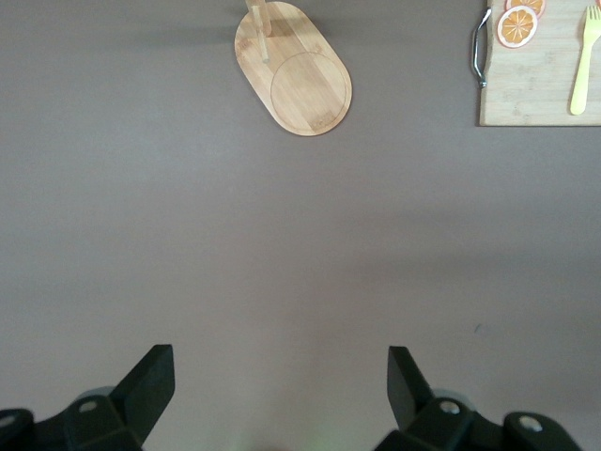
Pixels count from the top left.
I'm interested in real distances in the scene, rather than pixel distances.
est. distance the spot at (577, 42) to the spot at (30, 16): 857 mm
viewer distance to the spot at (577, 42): 560 mm
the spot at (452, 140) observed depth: 600 mm
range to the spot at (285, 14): 563 mm
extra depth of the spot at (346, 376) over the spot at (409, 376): 543 mm
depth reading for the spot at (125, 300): 645 mm
